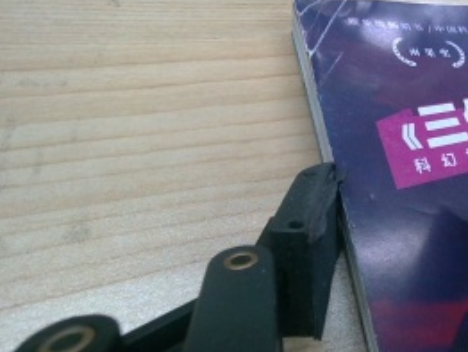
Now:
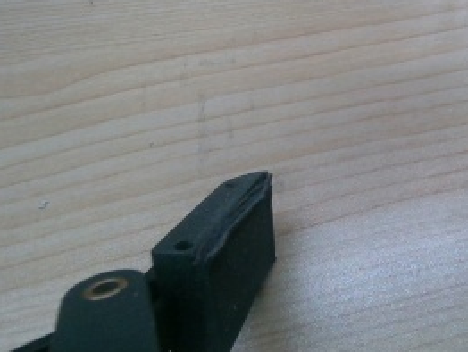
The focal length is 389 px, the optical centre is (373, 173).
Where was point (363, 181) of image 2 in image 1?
[186, 232]
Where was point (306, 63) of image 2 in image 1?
[151, 94]
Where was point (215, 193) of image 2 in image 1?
on the gripper
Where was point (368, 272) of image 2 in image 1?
hidden
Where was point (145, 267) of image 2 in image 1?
on the gripper
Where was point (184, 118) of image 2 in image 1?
out of view
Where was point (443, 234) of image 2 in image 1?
hidden
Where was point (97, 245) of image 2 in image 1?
out of view
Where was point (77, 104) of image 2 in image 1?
out of view
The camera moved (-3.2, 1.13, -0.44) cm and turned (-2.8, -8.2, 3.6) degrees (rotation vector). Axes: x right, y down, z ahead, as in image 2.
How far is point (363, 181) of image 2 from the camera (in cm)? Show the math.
In image 1: (186, 232)
Lens distortion: small
Corrected for the turn = (186, 232) rotated by (2.8, 8.2, -3.6) degrees = (255, 219)
Shift in x = 255 - 363 = -108 px
Pixels from centre = 255 - 373 = -118 px
Depth = (focal length * move right - pixels from centre * move ahead) / shift = (389 * (-3.2) - (-118) * (-0.44)) / (-108) = (-1244.8 - 51.92) / (-108) = -1296.72 / (-108) = 12.0 cm
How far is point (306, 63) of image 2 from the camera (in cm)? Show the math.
In image 1: (151, 94)
Lens distortion: small
Corrected for the turn = (151, 94) rotated by (2.8, 8.2, -3.6) degrees = (213, 92)
Shift in x = 213 - 306 = -93 px
Pixels from centre = 213 - 373 = -160 px
Depth = (focal length * move right - pixels from centre * move ahead) / shift = (389 * (-3.2) - (-160) * (-0.44)) / (-93) = (-1244.8 - 70.4) / (-93) = -1315.2 / (-93) = 14.1 cm
